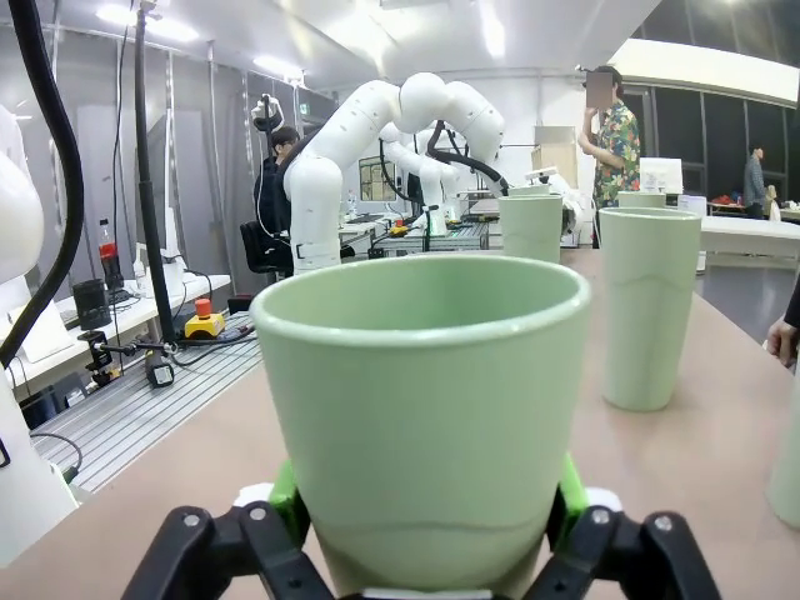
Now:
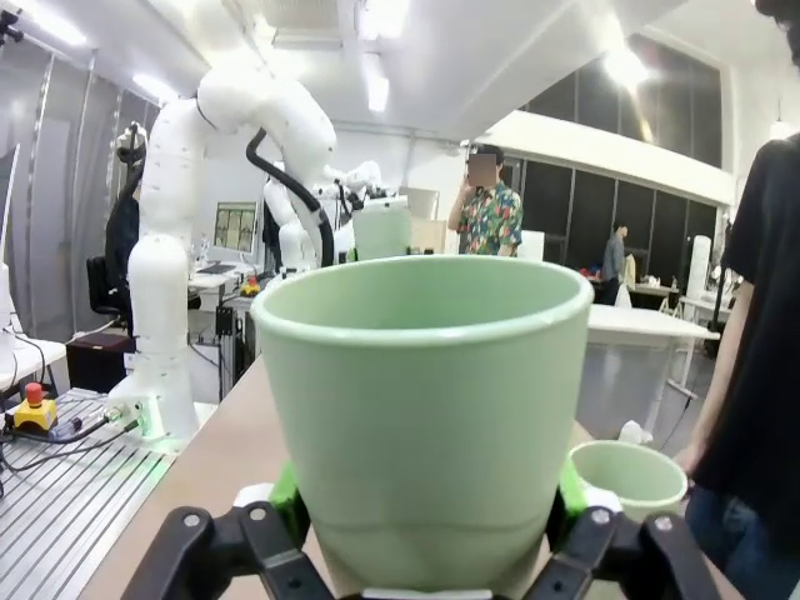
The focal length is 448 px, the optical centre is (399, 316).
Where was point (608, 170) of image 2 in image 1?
[735, 90]
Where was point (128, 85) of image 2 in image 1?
[250, 67]
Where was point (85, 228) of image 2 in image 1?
[233, 202]
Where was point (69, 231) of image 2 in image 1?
[218, 207]
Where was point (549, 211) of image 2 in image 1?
[684, 138]
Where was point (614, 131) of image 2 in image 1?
[733, 51]
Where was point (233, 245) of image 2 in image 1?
[378, 197]
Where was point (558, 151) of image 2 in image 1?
[683, 76]
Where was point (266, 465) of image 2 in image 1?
hidden
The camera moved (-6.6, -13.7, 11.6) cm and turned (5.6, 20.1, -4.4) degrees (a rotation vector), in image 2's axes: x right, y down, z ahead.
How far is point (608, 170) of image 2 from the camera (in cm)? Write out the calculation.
Same point in image 1: (735, 90)
Lens distortion: too large to triangulate
Estimated depth ≈ 537.0 cm
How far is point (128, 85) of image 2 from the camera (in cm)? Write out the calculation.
Same point in image 1: (250, 67)
Lens distortion: too large to triangulate
Estimated depth ≈ 359.4 cm
